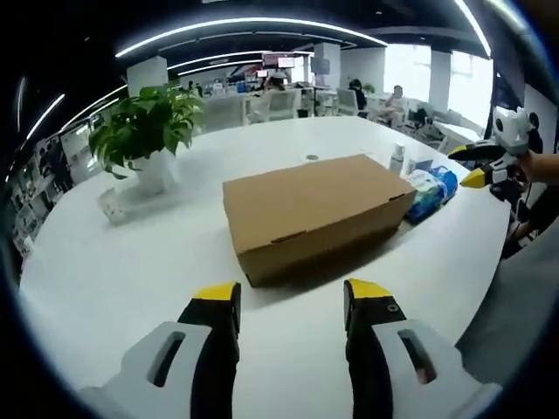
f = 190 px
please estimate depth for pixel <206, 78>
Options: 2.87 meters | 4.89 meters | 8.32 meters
4.89 meters
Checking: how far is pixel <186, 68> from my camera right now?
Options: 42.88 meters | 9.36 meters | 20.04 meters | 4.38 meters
4.38 meters
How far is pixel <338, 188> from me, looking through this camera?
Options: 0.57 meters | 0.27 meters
0.27 meters
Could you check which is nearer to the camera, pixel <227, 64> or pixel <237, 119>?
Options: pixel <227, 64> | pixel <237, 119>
pixel <237, 119>
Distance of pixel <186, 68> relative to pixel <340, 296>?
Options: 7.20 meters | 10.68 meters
7.20 meters
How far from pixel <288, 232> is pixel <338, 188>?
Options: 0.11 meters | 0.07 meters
0.11 meters
